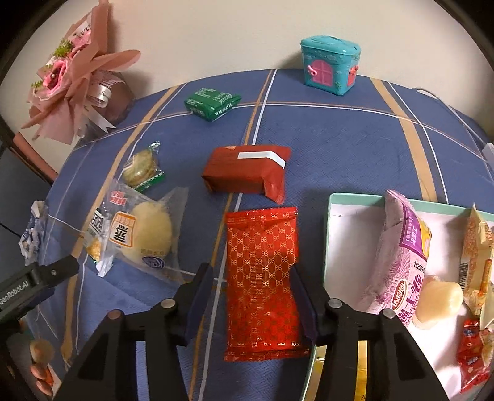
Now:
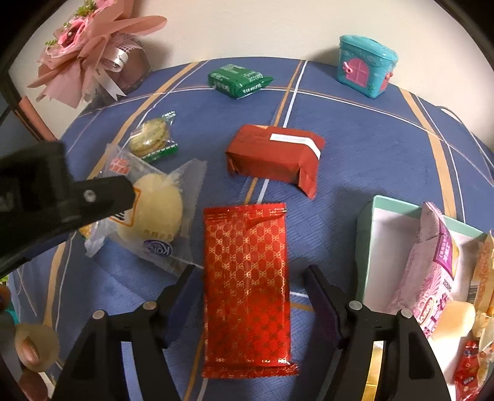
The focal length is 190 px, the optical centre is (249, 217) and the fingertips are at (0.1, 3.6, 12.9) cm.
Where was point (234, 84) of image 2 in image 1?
[206, 108]
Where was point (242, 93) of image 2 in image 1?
[215, 115]
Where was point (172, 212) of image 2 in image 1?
[163, 232]
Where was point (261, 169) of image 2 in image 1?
[233, 186]
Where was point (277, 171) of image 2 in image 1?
[246, 186]
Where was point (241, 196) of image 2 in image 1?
[221, 211]
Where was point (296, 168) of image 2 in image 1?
[260, 181]
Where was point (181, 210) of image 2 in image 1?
[170, 230]
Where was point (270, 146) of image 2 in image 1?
[238, 164]
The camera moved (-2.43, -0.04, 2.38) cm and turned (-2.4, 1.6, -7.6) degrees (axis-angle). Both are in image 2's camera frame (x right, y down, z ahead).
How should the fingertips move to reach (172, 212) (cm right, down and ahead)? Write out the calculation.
Match in image 1: (163, 232)
Lens distortion: too large to triangulate
Depth ~ 11.5 cm
Right of the camera ~ -5.0 cm
Down from the camera ~ -0.3 cm
From the fingertips = (right, down, depth) - fingertips = (-5.0, -0.3, 11.5) - (0.1, 3.6, 12.9) = (-5.1, -3.9, -1.4) cm
Between the fingers? no
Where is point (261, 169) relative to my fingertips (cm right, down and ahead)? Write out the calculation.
Match in image 1: (233, 186)
Lens distortion: small
Without the rotation = (233, 186) rotated by (2.4, -1.6, 7.6) degrees = (232, 175)
Parallax in x = 232 - 261 = -29 px
Pixels from centre = 232 - 249 = -17 px
Depth = (focal length * move right - pixels from centre * move ahead) / parallax = (190 * (-2.43) - (-17) * 2.38) / (-29) = (-461.7 - (-40.46)) / (-29) = -421.24 / (-29) = 14.5 cm
Right of the camera = (x - centre x) * depth / focal length = (261 - 249) * 14.5 / 190 = 0.9 cm
Down from the camera = (y - centre y) * depth / focal length = (169 - 217) * 14.5 / 190 = -3.7 cm
From the fingertips = (right, down, depth) - fingertips = (0.9, -3.7, 14.5) - (0.1, 3.6, 12.9) = (0.8, -7.3, 1.6) cm
Between the fingers? no
